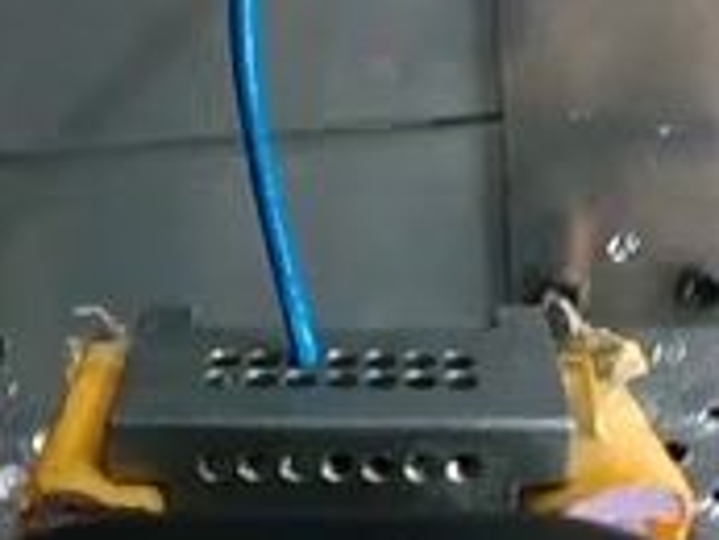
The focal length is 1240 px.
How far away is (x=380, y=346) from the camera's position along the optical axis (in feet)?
0.44

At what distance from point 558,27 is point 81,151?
0.12 metres

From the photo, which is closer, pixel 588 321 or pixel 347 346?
pixel 347 346

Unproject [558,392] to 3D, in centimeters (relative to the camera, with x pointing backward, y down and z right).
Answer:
(-12.8, 1.3, 2.0)

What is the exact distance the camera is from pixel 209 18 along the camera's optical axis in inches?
11.34

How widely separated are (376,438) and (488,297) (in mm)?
167

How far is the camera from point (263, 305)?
0.29 metres

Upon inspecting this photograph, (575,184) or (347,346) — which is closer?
(347,346)

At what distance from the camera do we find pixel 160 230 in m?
0.29

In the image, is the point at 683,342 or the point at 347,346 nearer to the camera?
the point at 347,346

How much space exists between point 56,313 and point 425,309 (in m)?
0.09

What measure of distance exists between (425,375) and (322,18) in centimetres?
16.9

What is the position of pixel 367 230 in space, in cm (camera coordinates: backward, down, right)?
(-28.8, -0.9, 0.2)

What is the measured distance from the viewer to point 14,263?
30.2 centimetres

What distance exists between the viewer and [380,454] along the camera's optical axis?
0.12 metres

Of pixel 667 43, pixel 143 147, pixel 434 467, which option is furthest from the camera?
pixel 143 147

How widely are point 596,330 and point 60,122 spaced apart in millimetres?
135

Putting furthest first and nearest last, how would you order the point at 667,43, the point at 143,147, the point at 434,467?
the point at 143,147
the point at 667,43
the point at 434,467

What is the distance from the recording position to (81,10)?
292mm

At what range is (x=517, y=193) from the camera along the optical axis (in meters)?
0.28

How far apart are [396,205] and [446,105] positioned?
2.5 centimetres

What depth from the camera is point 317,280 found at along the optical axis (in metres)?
0.29

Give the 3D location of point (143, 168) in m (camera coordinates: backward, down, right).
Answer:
(-0.294, -0.024, -0.051)
